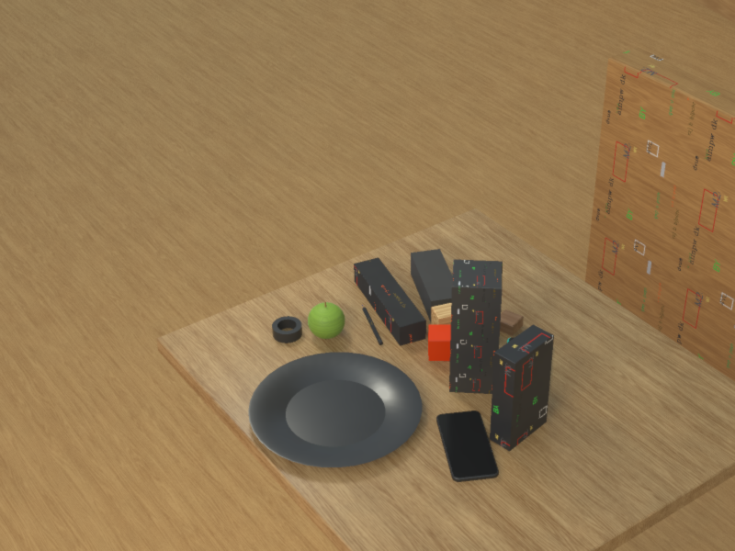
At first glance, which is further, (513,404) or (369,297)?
(369,297)

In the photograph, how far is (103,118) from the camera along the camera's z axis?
4434mm

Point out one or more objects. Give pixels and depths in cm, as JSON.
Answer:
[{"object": "box", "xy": [474, 324], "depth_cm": 181.3}]

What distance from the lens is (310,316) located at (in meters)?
1.99

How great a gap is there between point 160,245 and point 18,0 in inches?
86.87

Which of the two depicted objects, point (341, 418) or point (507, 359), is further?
point (341, 418)

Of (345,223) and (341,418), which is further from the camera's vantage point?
(345,223)

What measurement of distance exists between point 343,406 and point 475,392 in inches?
8.26

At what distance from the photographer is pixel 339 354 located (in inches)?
76.94

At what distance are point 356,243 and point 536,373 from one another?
2.01 meters

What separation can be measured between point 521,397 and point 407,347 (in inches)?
11.83

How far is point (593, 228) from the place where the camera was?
3.32 meters

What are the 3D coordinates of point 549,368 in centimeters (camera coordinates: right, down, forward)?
(26.8, 13.7, 176.9)

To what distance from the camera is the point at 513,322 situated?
6.570 ft

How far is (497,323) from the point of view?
5.931 feet

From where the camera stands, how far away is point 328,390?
1.90 m

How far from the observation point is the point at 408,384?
1890mm

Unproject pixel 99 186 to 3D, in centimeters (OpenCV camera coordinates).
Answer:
(-89.9, -29.8, 403.3)
